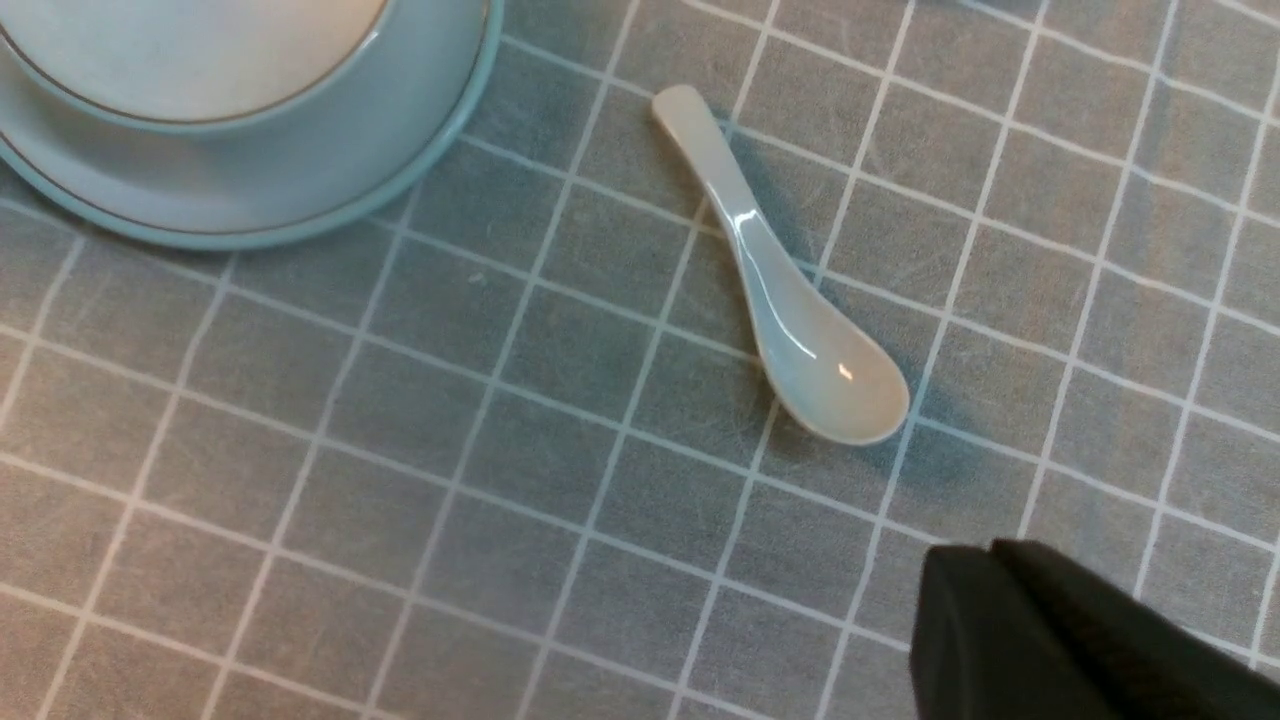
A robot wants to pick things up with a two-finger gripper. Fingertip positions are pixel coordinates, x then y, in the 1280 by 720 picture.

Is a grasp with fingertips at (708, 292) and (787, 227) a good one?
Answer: Yes

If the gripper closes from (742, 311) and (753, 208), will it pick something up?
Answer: No

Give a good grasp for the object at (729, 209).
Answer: [[703, 302], [804, 237]]

